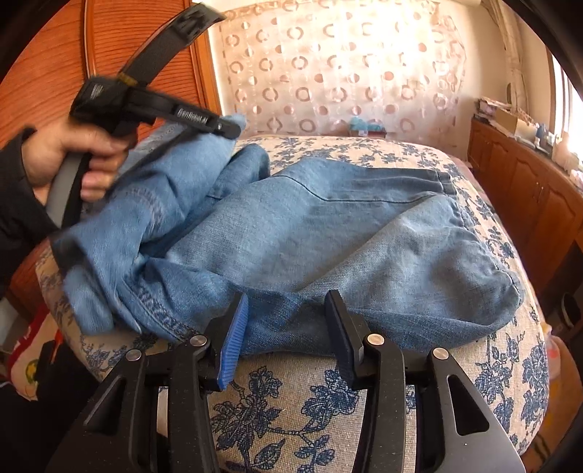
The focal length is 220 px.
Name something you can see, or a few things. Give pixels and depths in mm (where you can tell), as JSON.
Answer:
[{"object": "pants", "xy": [328, 233], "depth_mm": 176}, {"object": "bed", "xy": [517, 368]}]

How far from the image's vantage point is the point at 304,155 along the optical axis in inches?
12.86

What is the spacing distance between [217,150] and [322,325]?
169 millimetres

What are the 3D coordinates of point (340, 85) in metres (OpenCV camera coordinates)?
(0.483, -1.353, 1.566)

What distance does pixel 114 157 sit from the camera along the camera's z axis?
0.14m

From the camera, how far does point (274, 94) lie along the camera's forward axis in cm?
178.9

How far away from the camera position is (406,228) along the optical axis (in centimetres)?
13.7

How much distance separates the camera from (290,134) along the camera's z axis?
2022 mm

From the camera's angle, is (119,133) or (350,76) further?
(350,76)

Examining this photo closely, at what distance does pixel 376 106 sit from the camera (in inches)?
62.55

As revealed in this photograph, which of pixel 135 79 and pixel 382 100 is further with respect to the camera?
pixel 382 100

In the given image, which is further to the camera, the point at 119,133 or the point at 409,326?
the point at 119,133

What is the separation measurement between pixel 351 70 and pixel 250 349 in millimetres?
2102

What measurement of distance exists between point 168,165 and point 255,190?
0.07 metres

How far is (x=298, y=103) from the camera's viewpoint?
179.2 cm

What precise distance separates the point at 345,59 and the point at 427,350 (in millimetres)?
2107

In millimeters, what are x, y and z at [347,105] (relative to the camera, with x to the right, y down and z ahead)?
(550, -1201, 1672)

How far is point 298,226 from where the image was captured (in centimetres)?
18.4
